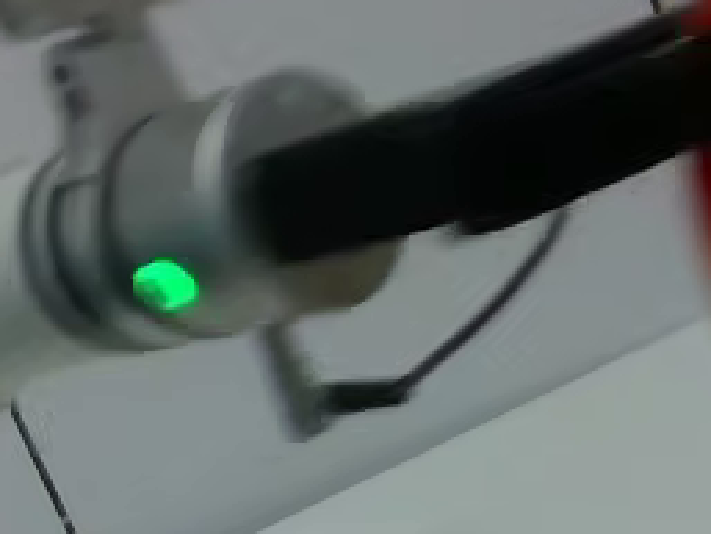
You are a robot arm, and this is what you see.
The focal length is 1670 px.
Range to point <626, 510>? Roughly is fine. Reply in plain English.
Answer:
The estimated depth of point <626, 510> from the camera is 71cm.
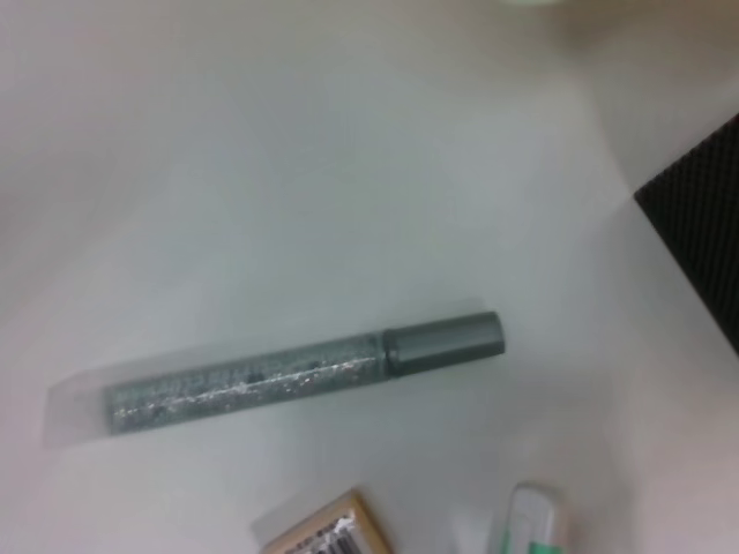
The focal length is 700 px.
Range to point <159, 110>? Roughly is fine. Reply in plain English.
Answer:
The estimated depth of point <159, 110> from the camera is 21cm.
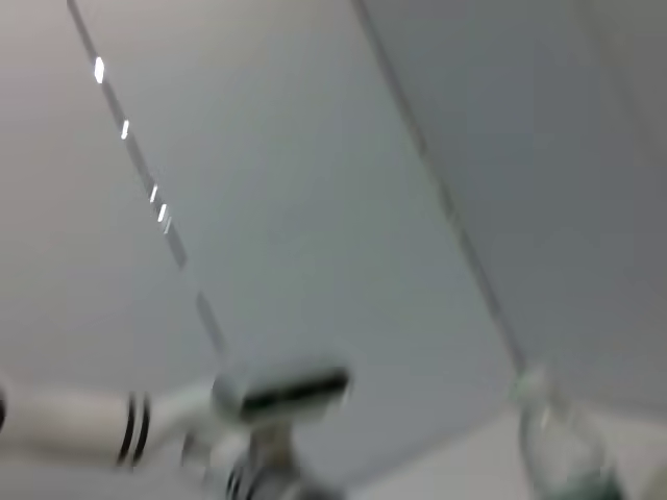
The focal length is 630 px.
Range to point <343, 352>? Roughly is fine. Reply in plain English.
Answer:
The estimated depth of point <343, 352> from the camera is 90cm.
